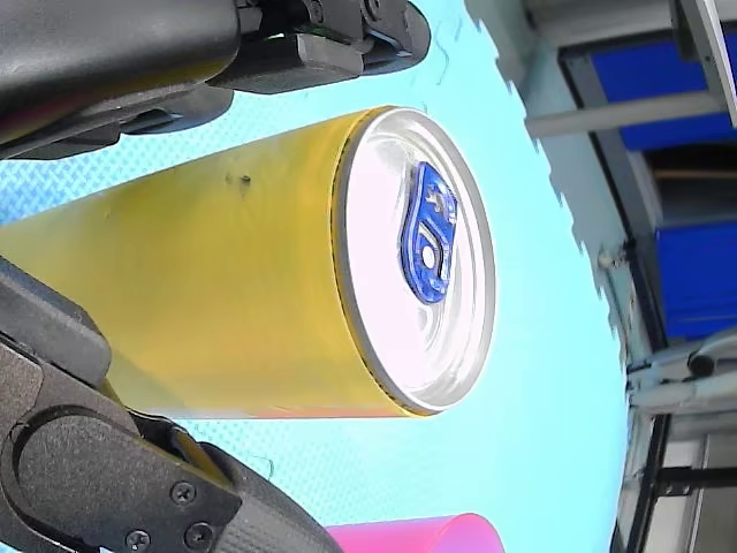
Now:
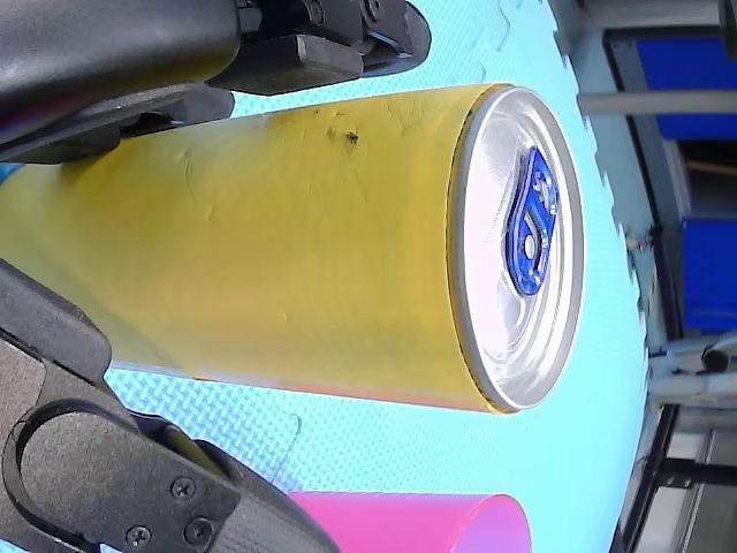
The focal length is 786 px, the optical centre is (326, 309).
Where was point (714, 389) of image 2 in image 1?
[702, 394]
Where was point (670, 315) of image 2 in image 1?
[653, 326]
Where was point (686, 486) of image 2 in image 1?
[686, 493]
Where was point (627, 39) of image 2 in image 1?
[581, 55]
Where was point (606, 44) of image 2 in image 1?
[561, 63]
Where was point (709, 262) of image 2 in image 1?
[687, 268]
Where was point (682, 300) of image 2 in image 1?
[663, 310]
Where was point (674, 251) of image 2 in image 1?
[650, 263]
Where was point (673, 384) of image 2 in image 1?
[660, 394]
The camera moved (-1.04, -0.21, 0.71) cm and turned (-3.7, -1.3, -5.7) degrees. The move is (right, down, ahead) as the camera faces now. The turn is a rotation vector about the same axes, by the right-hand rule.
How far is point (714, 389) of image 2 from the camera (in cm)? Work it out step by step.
In image 1: (702, 394)
Lens distortion: too large to triangulate
Depth ~ 184.3 cm
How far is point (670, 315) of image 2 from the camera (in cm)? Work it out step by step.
In image 1: (653, 326)
Lens distortion: too large to triangulate
Depth ~ 267.2 cm
